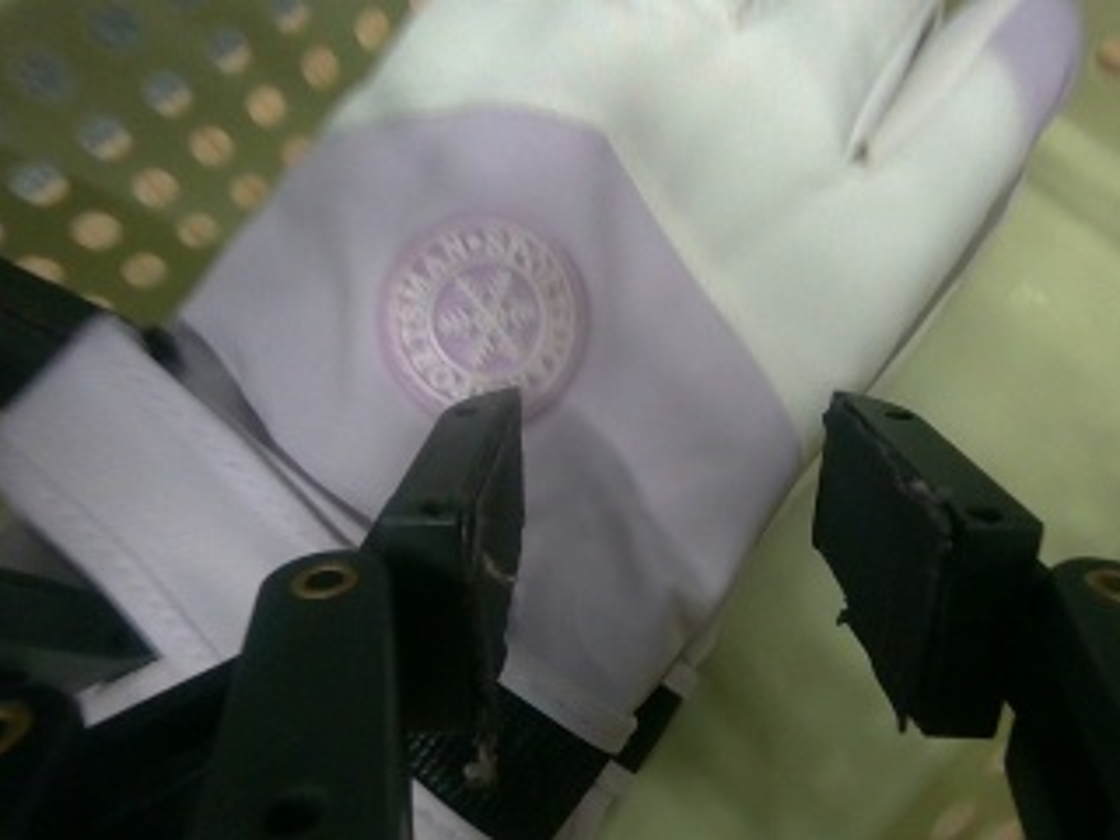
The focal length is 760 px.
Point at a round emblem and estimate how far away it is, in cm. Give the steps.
Location: (491, 316)
Endpoints: (386, 311), (582, 311)
Span in pixels = 582 − 386 = 196 px
Physical span ≈ 2.8 cm
Depth = focal length × physical span ÷ span in pixels = 760 × 2.8 ÷ 196 = 10.9 cm
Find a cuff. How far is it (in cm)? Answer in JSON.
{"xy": [120, 474], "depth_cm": 10.3}
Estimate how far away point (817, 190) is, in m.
0.11
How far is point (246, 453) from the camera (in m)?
0.10
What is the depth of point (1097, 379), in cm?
16.7
